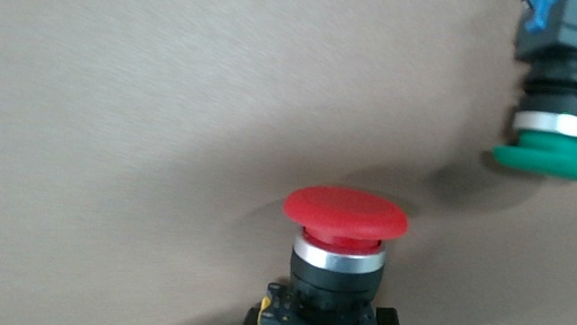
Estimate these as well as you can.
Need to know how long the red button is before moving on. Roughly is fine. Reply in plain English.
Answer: Physically, the red button is about 4 centimetres in length.
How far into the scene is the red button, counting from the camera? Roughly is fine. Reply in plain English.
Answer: The red button has a depth from the camera of 13 centimetres.
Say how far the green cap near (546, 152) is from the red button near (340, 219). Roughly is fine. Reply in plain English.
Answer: distance from the green cap near (546, 152) to the red button near (340, 219) is roughly 7 centimetres
